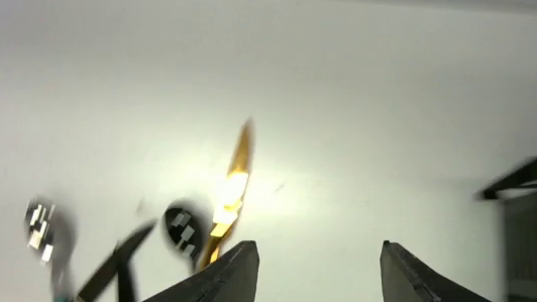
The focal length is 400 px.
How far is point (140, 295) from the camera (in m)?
0.375
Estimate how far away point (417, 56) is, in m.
0.387
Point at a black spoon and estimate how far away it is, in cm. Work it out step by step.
Position in the image: (183, 225)
Opposite edges: (171, 204), (198, 258)
Size in pixels = sqrt((198 - 171)**2 + (258 - 204)**2) = 60 px
True size ~ 5.7 cm
Distance from the camera = focal length * true size / size in pixels = 400 * 5.7 / 60 = 38.0 cm
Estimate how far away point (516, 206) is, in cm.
31.2
